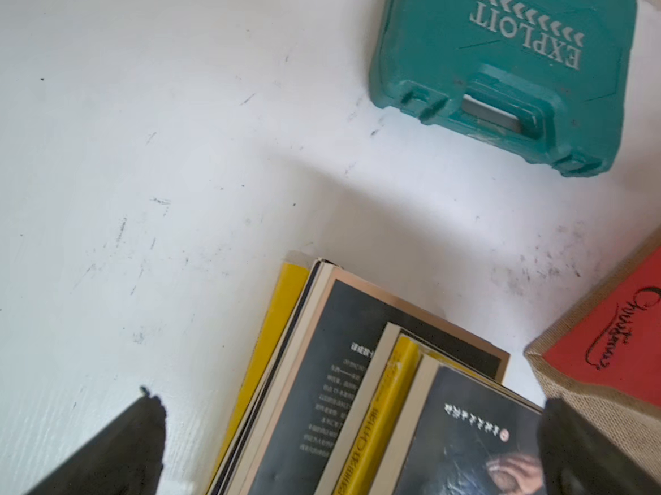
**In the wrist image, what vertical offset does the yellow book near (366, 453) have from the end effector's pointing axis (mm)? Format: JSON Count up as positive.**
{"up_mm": -106}

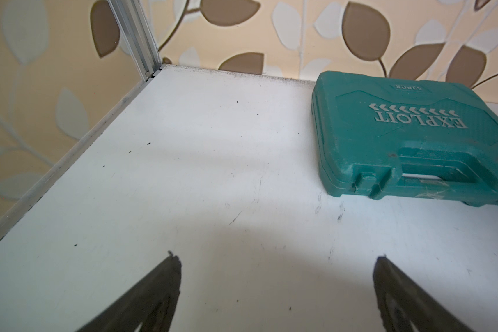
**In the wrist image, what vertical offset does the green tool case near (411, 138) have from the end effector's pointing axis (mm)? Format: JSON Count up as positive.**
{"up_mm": 6}

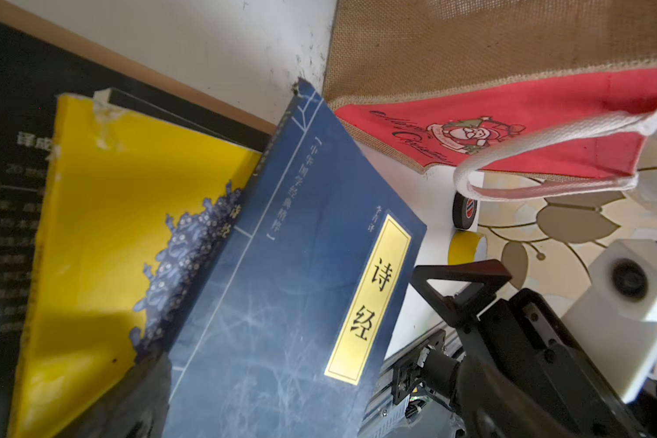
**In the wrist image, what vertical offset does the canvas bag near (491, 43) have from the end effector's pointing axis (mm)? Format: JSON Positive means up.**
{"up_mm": 90}

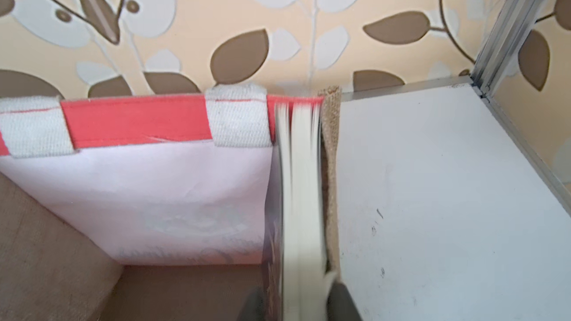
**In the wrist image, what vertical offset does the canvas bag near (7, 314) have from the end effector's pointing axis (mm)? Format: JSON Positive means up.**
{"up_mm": -100}

